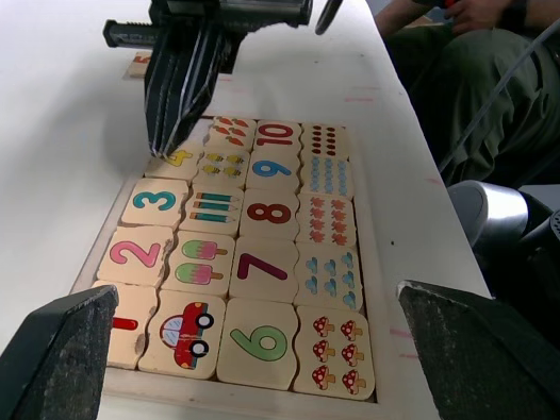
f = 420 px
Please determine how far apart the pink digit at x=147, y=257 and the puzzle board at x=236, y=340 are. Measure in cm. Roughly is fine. Roughly 6 cm in a straight line.
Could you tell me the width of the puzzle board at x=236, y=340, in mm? 130 mm or so.
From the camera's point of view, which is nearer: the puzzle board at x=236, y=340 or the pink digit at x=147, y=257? The puzzle board, I think.
